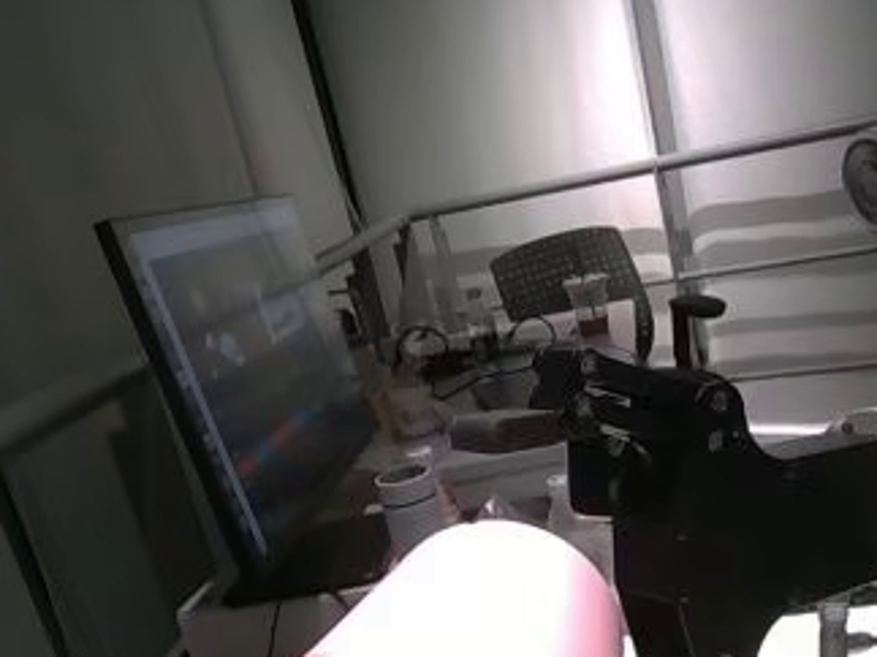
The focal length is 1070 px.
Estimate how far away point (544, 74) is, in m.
3.134
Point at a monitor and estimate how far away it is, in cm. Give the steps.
Position in the image: (218, 283)
Opposite edges: (193, 213), (311, 517)
Apparent span = sqrt((311 - 193)^2 + (517 - 213)^2) = 326 px
Actual span ≈ 34.7 cm
Distance from the camera = focal length * actual span / apparent span = 1070 * 34.7 / 326 = 113.9 cm
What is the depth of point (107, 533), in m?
1.445
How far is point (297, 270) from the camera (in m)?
1.421
